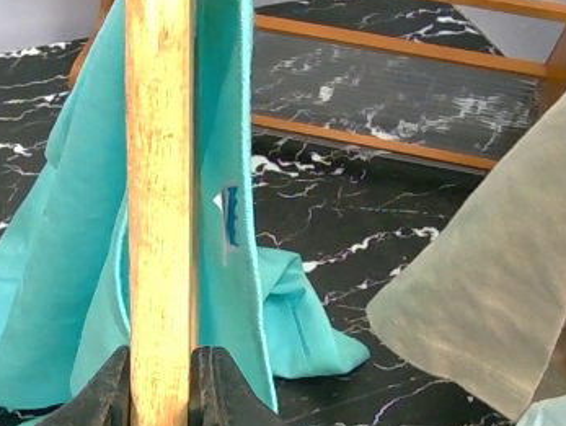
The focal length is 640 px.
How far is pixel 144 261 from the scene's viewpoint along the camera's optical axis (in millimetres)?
108

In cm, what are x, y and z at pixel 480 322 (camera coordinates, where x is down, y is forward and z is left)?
(5.2, 31.0, -9.2)

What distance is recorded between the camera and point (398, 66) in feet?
2.500

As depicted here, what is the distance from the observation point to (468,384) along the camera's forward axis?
33.1 cm

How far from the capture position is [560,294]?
27.6cm

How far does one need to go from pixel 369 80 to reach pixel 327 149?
4.93 inches

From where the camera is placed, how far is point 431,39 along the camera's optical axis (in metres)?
0.808

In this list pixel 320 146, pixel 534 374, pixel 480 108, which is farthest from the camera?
pixel 480 108

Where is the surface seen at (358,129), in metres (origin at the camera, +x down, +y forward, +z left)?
(-0.083, 0.683, -0.074)

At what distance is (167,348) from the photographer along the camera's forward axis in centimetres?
10.8

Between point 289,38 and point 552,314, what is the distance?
0.556 meters

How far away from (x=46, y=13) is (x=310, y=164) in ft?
1.221

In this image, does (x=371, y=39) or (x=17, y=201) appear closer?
(x=17, y=201)

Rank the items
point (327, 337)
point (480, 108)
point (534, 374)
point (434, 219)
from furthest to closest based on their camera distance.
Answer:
point (480, 108) > point (434, 219) > point (327, 337) > point (534, 374)

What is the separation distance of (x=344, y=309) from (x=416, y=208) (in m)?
0.140

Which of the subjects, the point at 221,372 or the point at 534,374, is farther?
the point at 534,374

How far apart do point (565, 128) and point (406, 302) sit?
124 mm

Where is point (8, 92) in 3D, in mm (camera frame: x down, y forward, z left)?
(-128, 665, 290)

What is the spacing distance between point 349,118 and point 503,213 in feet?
1.384

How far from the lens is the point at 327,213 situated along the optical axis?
1.973 feet

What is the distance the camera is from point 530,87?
0.762m

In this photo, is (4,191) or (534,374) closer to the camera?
(534,374)

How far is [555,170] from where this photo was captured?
10.21 inches
